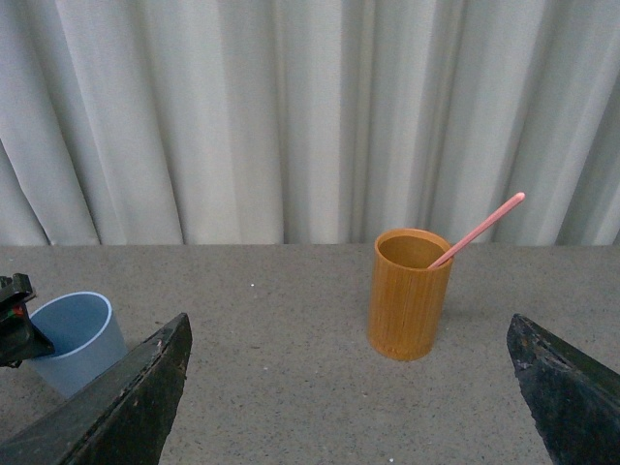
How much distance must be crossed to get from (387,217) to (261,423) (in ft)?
1.300

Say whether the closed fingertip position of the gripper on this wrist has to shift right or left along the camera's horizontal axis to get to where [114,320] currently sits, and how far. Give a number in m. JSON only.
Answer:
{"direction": "left", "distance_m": 0.195}

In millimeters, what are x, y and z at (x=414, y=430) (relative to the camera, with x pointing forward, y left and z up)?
(366, -99, -185)

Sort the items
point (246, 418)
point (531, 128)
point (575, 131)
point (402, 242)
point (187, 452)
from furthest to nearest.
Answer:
point (531, 128)
point (575, 131)
point (402, 242)
point (246, 418)
point (187, 452)

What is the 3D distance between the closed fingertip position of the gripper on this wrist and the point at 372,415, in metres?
0.323

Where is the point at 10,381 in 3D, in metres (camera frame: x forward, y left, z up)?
(0.415, 0.326, -0.157)

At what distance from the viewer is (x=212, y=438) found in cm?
36.0

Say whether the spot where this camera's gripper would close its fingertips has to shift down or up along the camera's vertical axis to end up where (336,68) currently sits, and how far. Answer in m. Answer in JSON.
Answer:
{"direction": "up", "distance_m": 0.247}

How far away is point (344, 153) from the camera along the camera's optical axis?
0.580 metres

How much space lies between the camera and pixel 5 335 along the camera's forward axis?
299 millimetres

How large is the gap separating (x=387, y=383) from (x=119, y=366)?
14.91 inches

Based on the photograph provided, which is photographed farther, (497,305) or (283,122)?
(283,122)

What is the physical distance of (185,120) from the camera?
0.566 metres

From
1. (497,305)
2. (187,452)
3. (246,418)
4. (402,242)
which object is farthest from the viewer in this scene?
(497,305)

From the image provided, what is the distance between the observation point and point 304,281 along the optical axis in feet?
1.848

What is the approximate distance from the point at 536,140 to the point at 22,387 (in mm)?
755

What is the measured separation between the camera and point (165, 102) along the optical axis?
1.829ft

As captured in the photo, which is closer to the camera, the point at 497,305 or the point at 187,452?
the point at 187,452

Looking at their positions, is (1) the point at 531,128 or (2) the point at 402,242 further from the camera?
(1) the point at 531,128

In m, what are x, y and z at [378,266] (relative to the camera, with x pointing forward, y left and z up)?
(0.401, -0.070, -0.031)

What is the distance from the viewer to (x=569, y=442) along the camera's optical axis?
0.261ft

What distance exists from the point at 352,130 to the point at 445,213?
0.231 meters

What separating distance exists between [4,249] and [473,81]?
0.790 m

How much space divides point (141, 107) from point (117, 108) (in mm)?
31

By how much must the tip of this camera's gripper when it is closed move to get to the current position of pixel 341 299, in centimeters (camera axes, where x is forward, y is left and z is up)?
(42.6, -3.4, -6.3)

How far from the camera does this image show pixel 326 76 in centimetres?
52.1

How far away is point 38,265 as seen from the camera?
0.597 metres
